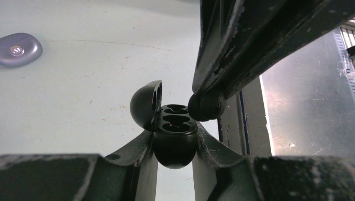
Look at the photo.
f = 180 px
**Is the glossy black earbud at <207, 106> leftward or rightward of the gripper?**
right

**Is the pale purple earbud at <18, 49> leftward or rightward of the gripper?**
left

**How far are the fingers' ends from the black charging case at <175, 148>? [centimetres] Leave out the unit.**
5.9

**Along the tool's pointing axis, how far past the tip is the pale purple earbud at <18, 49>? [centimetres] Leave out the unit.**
15.5

